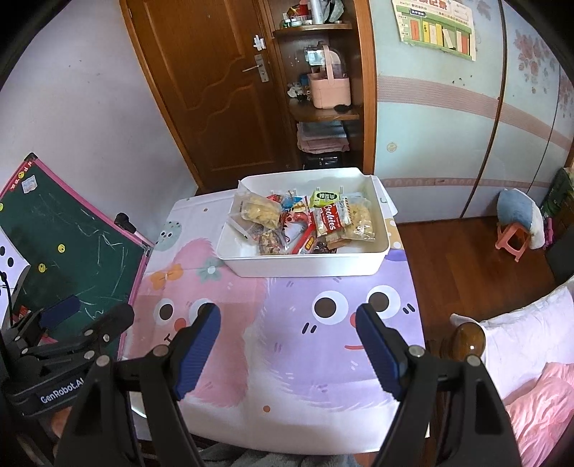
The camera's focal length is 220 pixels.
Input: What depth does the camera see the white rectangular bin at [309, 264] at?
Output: 39 cm
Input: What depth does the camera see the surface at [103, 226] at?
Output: 60 cm
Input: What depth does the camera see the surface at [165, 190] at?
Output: 134 cm
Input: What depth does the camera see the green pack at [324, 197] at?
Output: 47 cm
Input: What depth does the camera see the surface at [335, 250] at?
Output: 43 cm
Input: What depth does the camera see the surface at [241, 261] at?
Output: 40 cm
